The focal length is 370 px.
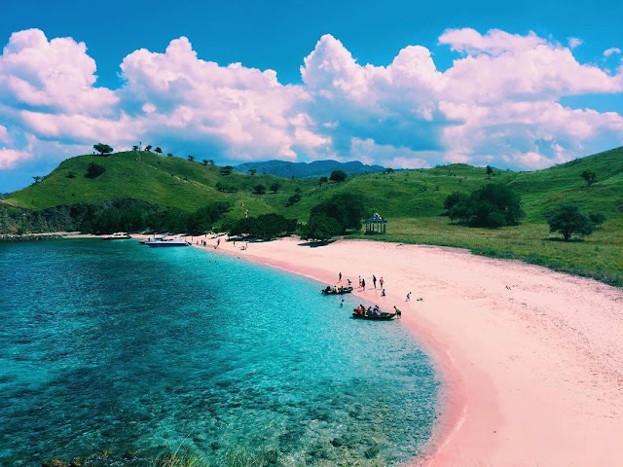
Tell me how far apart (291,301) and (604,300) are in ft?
109

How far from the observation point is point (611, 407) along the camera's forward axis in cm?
1966

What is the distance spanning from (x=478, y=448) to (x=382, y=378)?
8626mm

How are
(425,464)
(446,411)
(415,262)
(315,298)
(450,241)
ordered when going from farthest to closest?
(450,241)
(415,262)
(315,298)
(446,411)
(425,464)

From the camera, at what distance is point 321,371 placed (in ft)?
89.4

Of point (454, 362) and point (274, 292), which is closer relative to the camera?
point (454, 362)

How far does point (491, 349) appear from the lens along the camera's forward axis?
28547mm

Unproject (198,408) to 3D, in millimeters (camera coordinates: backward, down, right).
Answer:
(-22469, 10560, -6854)

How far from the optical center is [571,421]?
18.8 meters

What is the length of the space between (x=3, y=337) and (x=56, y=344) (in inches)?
275

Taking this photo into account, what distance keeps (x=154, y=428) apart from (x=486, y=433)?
1753 cm

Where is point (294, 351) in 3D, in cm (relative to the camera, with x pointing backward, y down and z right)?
(-3098, 986, -142)

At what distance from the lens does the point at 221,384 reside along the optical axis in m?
25.4

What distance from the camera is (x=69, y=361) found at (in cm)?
2945

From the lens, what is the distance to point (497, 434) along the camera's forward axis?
18.4 meters

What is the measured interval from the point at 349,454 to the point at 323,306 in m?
26.3

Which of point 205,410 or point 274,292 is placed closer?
point 205,410

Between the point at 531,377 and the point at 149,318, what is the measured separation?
36131 millimetres

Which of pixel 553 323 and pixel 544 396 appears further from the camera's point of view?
pixel 553 323

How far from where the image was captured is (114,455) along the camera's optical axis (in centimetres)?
1817

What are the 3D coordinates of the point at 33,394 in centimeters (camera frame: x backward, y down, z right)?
(-2441, 1058, -1824)

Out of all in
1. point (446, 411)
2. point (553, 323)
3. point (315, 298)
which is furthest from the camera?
point (315, 298)

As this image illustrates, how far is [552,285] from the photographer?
43125 mm
